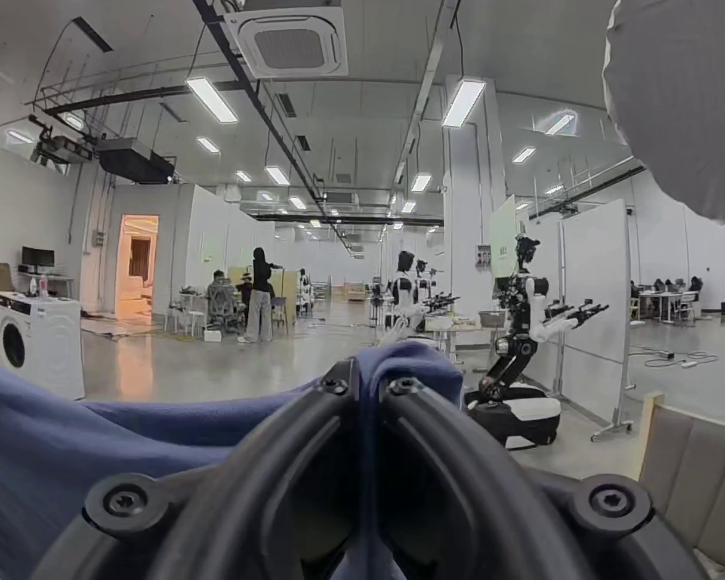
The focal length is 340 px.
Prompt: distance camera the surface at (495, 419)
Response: 7.0 feet

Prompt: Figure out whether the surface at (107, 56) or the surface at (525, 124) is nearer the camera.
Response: the surface at (107, 56)

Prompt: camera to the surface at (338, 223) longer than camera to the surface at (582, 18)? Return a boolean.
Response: true

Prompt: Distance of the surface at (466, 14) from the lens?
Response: 12.7 feet

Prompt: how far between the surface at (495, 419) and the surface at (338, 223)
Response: 21.6 feet

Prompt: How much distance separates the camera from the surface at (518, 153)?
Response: 25.6 feet

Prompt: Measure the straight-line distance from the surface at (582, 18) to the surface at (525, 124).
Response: 11.6 feet

